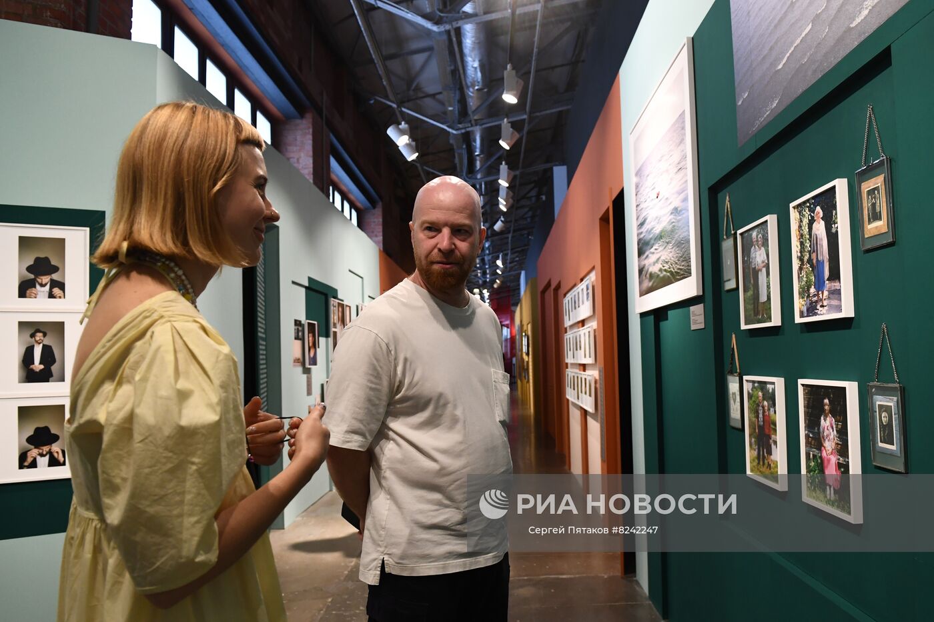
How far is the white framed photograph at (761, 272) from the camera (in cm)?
216.4
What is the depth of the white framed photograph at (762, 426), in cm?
216.4
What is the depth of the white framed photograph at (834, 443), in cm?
176.3
